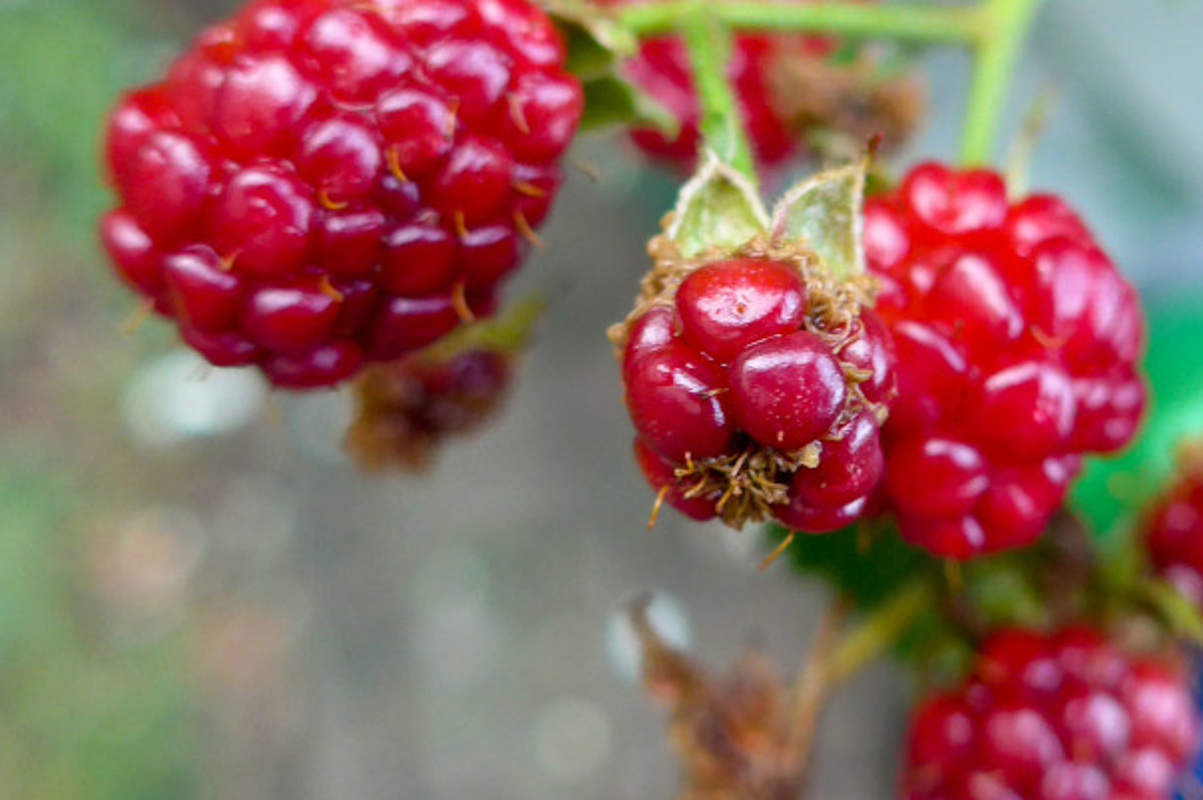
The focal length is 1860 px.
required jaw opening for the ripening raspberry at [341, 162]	20 mm
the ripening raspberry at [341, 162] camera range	77 mm
